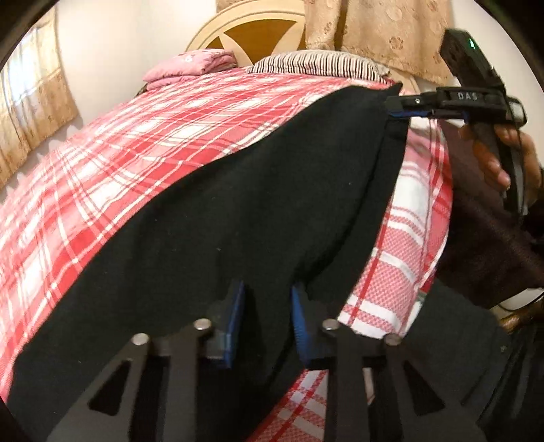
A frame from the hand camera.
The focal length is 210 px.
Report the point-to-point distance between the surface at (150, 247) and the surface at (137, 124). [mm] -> Best guess: 463 millimeters.
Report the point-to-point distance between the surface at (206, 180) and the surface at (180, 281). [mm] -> Best guess: 104 millimeters.
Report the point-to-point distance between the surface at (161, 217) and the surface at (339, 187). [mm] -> Best guess: 152 millimeters.
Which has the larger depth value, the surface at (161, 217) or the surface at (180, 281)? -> I think the surface at (161, 217).
